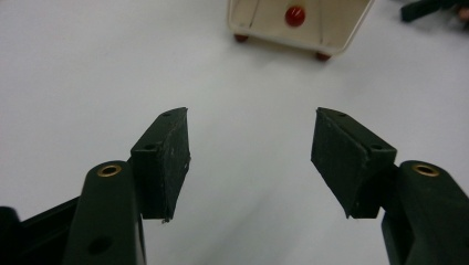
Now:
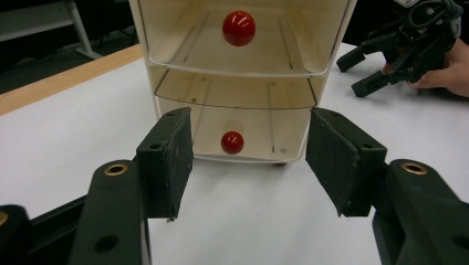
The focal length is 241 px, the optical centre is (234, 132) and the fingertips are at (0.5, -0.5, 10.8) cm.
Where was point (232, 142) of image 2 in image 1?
[295, 15]
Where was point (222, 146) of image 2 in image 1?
[286, 19]
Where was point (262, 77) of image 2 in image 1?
out of view
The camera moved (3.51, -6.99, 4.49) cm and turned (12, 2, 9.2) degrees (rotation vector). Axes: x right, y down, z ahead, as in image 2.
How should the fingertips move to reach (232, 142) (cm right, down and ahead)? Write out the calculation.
In image 1: (295, 15)
Lens distortion: small
Corrected for the turn = (295, 15) rotated by (-12, -2, -9.2) degrees = (268, 66)
Shift in y = 66 − 142 = -76 px
Pixels from centre = 66 − 132 = -66 px
Depth = (focal length × move down − pixels from centre × move ahead) ÷ shift = (241 × (-6.99) − (-66) × 4.49) ÷ (-76) = (-1684.59 − (-296.34)) ÷ (-76) = -1388.25 ÷ (-76) = 18.3 cm
Right of the camera = (x − centre x) × depth ÷ focal length = (232 − 234) × 18.3 ÷ 241 = -0.2 cm
Down from the camera = (y − centre y) × depth ÷ focal length = (142 − 132) × 18.3 ÷ 241 = 0.8 cm
From the fingertips = (right, down, depth) − fingertips = (-0.2, 0.8, 18.3) − (0.5, -0.5, 10.8) = (-0.7, 1.3, 7.5) cm
Between the fingers? no
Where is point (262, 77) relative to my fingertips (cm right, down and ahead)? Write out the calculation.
In image 1: out of view, so can't triangulate
Depth by eye ≈ 16.4 cm
Right of the camera = (x − centre x) × depth ÷ focal length = (262 − 234) × 16.4 ÷ 241 = 1.9 cm
Down from the camera = (y − centre y) × depth ÷ focal length = (77 − 132) × 16.4 ÷ 241 = -3.7 cm
From the fingertips = (right, down, depth) − fingertips = (1.9, -3.7, 16.4) − (0.5, -0.5, 10.8) = (1.4, -3.2, 5.6) cm
Between the fingers? no
